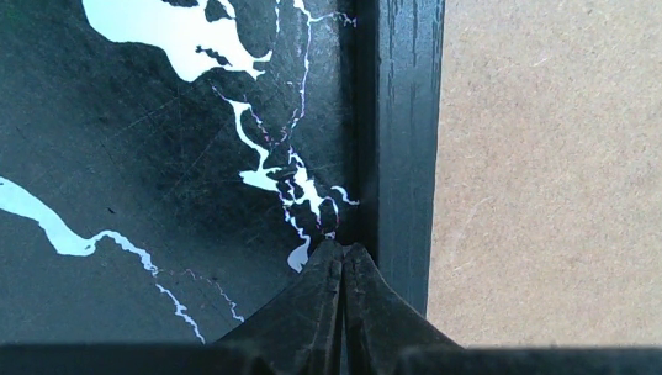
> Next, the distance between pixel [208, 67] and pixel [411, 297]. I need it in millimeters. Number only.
86
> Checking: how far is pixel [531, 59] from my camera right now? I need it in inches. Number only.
5
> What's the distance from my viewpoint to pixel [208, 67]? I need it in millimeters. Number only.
117
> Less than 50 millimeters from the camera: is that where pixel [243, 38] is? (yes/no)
no
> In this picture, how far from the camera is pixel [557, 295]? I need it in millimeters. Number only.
173
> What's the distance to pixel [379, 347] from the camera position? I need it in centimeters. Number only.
7
